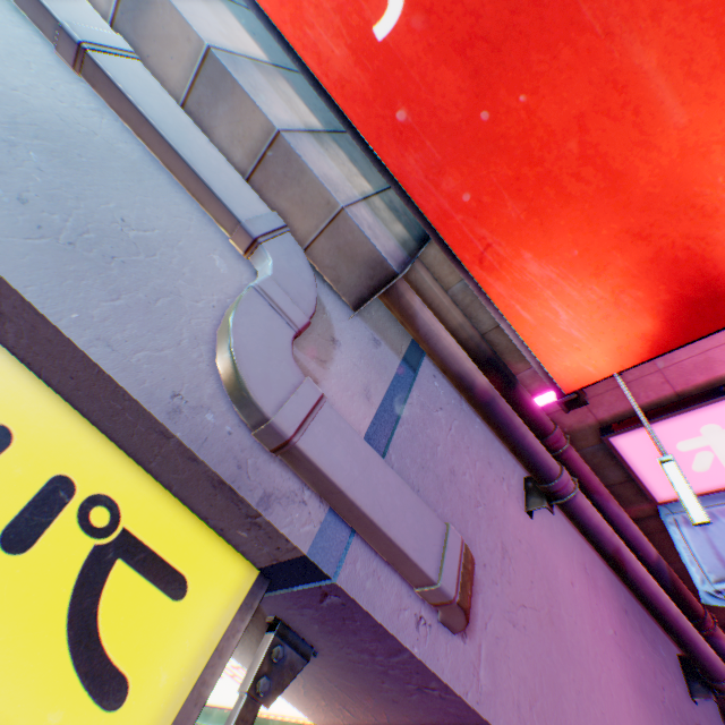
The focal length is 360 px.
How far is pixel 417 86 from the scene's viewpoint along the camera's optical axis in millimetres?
1829

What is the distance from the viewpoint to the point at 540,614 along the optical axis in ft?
7.39

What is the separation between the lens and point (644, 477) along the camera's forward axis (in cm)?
324

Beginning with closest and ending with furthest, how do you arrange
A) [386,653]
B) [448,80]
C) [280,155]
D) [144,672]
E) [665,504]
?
1. [144,672]
2. [386,653]
3. [448,80]
4. [280,155]
5. [665,504]

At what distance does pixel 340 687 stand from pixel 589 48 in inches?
132

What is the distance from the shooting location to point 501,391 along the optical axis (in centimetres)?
294

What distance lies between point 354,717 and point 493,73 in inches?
142

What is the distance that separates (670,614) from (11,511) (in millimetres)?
4282

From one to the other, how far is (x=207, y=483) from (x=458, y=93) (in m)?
2.11

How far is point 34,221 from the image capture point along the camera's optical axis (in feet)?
4.19

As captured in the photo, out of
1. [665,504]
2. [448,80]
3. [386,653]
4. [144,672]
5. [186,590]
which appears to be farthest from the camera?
[665,504]

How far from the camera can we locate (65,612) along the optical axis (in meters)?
1.13

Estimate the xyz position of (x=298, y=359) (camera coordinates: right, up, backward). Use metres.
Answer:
(-0.33, 0.01, -1.86)

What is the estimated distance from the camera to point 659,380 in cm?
289

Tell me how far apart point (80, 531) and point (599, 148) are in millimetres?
2671

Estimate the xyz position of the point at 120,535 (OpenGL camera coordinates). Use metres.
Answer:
(-0.88, -0.63, -1.31)

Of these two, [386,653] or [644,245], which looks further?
[644,245]

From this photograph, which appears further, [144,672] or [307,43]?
[307,43]

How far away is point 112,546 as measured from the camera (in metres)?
1.28

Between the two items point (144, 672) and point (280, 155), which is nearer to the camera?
point (144, 672)

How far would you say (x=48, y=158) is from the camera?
1432mm

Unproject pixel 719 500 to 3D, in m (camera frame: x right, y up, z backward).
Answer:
(3.09, -1.19, -3.14)

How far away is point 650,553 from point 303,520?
3590mm
